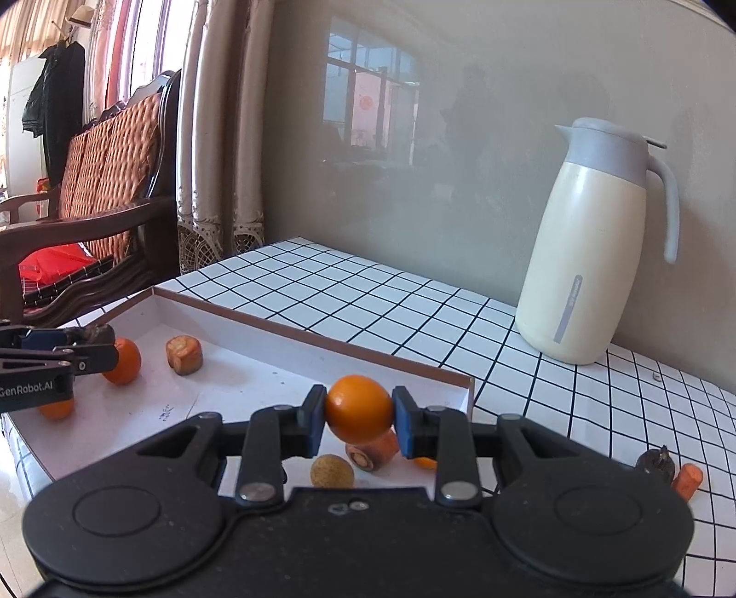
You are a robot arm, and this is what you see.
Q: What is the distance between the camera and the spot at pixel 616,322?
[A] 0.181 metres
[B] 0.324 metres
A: B
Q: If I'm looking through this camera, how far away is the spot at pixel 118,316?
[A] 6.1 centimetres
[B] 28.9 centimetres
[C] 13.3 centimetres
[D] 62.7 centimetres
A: B
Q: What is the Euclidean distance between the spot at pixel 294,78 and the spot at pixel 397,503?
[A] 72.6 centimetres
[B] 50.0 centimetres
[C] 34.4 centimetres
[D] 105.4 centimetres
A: A
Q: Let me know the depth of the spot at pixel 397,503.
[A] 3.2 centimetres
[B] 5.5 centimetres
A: B
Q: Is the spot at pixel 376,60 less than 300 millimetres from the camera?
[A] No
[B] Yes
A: A
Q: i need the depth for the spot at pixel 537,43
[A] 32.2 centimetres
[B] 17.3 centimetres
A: A
